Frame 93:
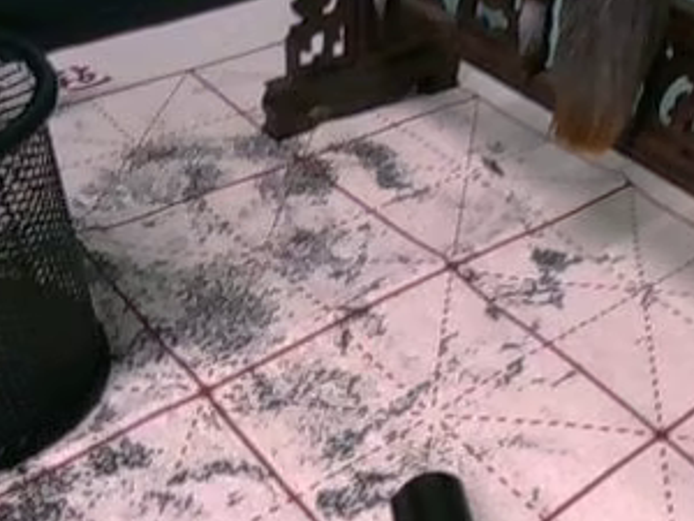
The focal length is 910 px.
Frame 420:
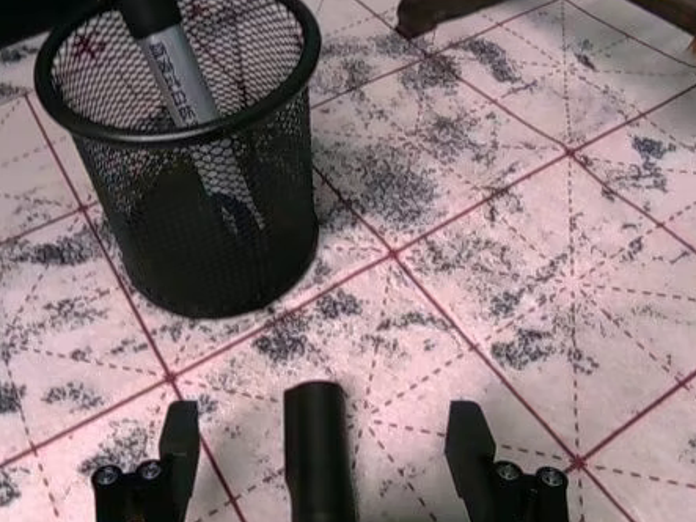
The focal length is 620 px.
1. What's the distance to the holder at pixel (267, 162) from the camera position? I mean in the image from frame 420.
It's roughly 19.5 cm from the lens.
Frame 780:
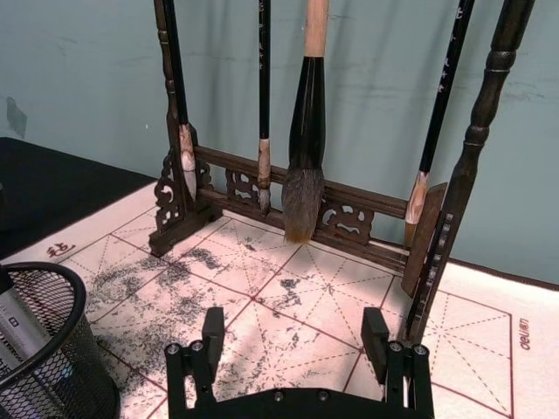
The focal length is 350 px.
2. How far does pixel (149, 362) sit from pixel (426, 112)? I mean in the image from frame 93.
That's roughly 19.7 cm.
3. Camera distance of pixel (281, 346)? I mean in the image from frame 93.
Around 31.0 cm.
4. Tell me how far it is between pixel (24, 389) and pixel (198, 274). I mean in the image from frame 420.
Estimated: 7.9 cm.
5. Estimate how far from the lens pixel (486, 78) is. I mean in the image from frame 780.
Roughly 18.8 cm.
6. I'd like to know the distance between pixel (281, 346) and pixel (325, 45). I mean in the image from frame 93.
About 16.3 cm.
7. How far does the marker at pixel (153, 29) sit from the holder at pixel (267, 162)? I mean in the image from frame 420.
Around 6.2 cm.
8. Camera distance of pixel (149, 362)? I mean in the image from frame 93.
Around 30.6 cm.
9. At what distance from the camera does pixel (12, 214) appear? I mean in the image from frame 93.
The camera is 24.2 cm from pixel (12, 214).
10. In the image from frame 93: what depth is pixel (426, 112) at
43.8 cm, roughly.
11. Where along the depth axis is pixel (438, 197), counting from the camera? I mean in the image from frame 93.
The depth is 38.0 cm.
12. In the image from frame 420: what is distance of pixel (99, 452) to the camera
Roughly 21.1 cm from the viewpoint.
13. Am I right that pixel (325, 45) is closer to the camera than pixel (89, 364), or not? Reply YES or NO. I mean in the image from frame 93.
NO.
